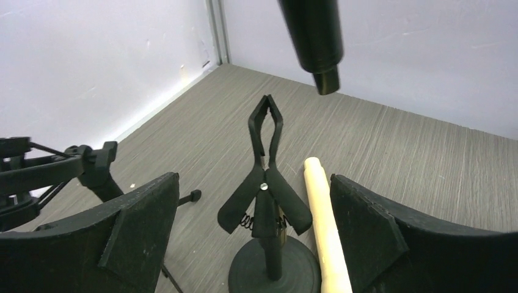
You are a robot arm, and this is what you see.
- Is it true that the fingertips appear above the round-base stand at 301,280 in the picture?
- yes
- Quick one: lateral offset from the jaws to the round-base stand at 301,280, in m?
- right by 0.050 meters
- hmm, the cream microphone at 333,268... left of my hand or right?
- right
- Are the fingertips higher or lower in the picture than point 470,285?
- higher
